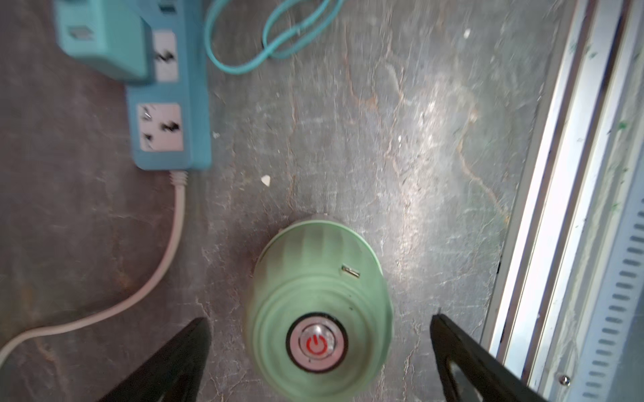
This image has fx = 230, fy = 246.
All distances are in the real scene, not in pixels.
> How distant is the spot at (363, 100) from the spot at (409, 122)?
~4.7 cm
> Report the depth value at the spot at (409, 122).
~20.6 cm
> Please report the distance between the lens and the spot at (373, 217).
~21.5 cm
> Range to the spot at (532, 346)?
~22.6 cm
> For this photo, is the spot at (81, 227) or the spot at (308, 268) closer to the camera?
the spot at (308, 268)
